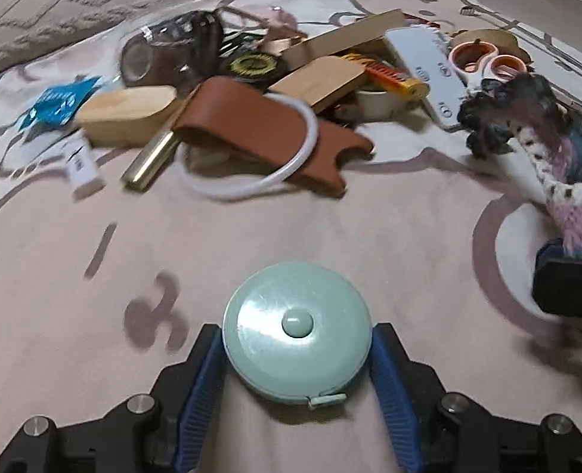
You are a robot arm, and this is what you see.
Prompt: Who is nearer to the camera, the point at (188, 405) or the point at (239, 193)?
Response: the point at (188, 405)

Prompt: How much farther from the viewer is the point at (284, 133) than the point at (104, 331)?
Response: 58 mm

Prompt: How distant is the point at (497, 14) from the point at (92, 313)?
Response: 605 mm

